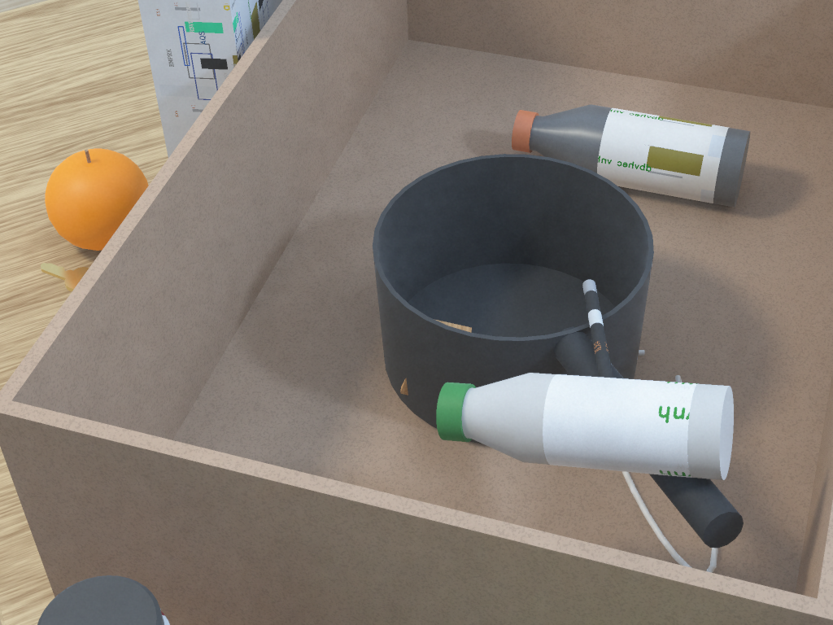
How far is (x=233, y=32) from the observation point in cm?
89.6

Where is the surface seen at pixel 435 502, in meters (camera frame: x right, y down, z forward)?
(0.011, 0.113, 0.846)

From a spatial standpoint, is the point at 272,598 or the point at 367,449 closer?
the point at 272,598

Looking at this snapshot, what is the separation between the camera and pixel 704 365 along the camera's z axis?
91.8 cm

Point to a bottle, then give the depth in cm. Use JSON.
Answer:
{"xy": [596, 422], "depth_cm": 68.5}

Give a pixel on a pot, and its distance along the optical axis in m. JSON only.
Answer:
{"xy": [519, 281], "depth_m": 0.969}

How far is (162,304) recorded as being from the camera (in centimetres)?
83.1

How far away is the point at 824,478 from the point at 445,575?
0.717 ft

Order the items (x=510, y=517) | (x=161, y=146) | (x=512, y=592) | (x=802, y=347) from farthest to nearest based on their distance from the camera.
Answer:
(x=161, y=146) > (x=802, y=347) > (x=510, y=517) > (x=512, y=592)

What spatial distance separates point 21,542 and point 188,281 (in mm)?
182

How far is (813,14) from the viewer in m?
1.060

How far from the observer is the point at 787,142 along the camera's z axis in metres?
1.081

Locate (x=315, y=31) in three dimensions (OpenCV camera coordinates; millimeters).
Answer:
(-70, -194, 981)

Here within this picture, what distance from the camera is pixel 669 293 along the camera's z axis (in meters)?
0.967

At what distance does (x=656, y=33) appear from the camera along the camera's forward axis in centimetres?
111.5

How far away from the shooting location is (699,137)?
100.1 centimetres

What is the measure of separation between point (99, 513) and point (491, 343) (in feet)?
0.775

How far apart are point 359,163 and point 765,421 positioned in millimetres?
372

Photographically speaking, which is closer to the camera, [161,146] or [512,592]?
[512,592]
